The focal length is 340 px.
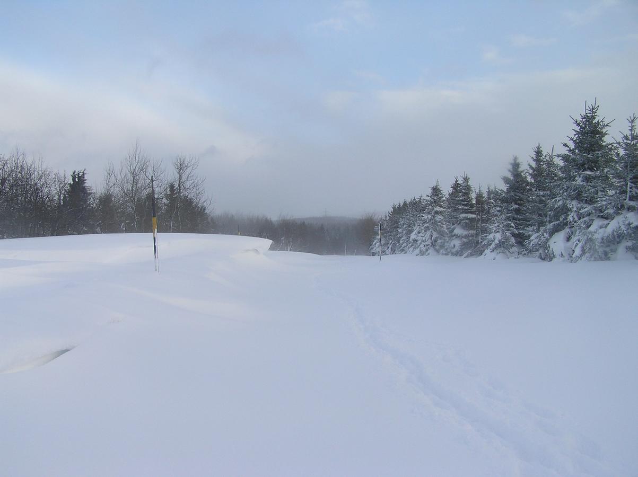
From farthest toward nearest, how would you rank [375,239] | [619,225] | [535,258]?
[375,239]
[535,258]
[619,225]

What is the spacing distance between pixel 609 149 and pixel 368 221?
61455mm

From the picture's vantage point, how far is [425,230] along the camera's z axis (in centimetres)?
3108

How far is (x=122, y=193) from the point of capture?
103 feet

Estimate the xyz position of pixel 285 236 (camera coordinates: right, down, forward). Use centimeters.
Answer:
(-802, -56, 7931)

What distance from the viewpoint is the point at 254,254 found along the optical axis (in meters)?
16.8

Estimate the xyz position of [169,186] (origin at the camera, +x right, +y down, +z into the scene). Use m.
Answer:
(-14.50, -5.01, 32.53)

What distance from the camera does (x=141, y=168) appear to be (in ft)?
101

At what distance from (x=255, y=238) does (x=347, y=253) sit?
190 ft

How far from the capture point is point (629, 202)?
8883 millimetres

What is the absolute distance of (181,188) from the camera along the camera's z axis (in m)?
32.6

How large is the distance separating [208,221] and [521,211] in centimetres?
3241

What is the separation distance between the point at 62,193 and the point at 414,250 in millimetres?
31608

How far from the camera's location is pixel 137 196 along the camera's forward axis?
100 feet

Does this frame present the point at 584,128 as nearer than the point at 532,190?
Yes

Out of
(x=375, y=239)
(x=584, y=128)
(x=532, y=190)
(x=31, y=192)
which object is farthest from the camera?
(x=375, y=239)

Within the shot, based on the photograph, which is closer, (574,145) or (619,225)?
(619,225)

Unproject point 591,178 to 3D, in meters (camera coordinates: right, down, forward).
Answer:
(10.29, -2.28, 12.70)

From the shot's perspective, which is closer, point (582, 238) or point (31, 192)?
point (582, 238)

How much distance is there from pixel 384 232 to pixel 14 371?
5154 cm

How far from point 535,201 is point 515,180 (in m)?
2.44

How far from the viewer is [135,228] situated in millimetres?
29438

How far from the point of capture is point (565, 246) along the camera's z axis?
11.6 m
